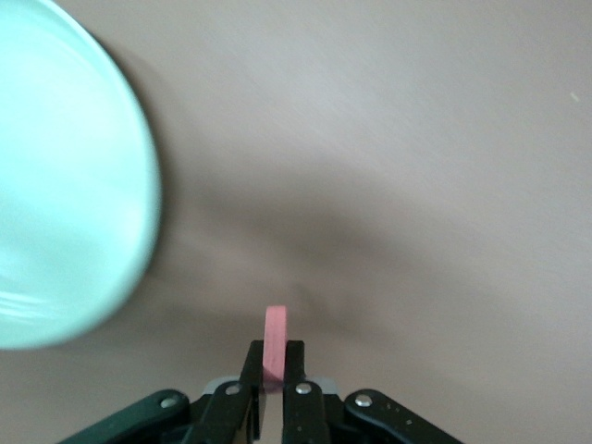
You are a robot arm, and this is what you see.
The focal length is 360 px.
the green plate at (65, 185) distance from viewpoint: 0.21 metres
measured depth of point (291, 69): 0.19 metres
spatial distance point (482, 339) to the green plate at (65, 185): 0.26 metres
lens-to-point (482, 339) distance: 0.22 metres
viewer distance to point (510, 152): 0.19 metres
